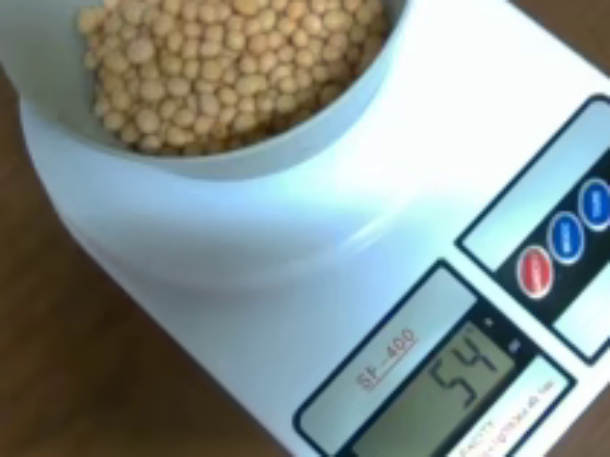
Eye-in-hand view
### 10 cm: is the white scale @ (411,287) farther than that from the camera?
[A] Yes
[B] No
A

### What is the depth value of point (70,374)?
[A] 17 cm
[B] 9 cm
[C] 32 cm
C

### 10 cm — is point (232,151) closer than that to the camera?
[A] Yes
[B] No
B

### Tell me the distance from the camera to point (582,172).
[A] 29 cm
[B] 7 cm
[C] 14 cm
A

### How far is the white scale @ (411,287) to point (582,172)?
[A] 6 cm
[B] 3 cm
[C] 13 cm
[D] 28 cm
A

### How far away from the viewer does point (605,279) sit?
[A] 17 cm
[B] 28 cm
B

### Compute the depth of point (276,438) in camera coordinates.
[A] 13 cm
[B] 58 cm
[C] 28 cm
[D] 122 cm
C

